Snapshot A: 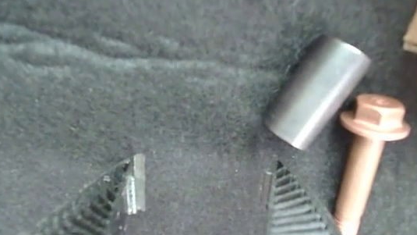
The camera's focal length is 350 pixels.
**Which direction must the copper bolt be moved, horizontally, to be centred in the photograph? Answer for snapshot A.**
left

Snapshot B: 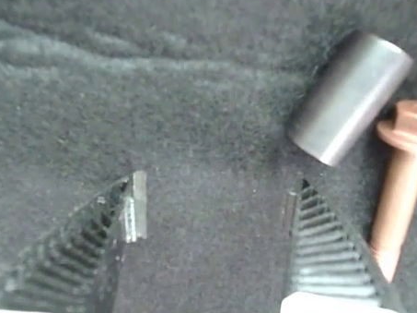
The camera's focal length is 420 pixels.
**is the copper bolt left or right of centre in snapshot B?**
right

